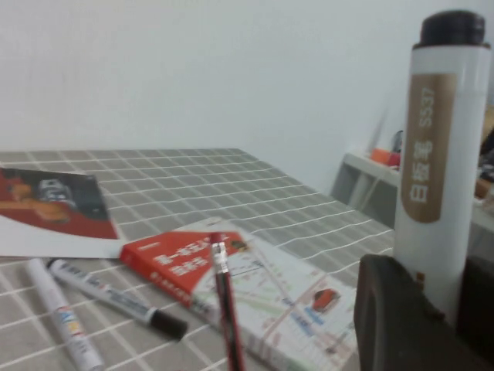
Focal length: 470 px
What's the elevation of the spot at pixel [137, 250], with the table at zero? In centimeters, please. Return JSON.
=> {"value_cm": 1.7}
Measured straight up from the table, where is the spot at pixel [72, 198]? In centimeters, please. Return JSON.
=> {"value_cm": 0.0}
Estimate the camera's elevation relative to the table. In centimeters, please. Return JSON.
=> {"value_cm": 26.9}
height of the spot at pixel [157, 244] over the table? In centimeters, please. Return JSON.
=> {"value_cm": 1.6}
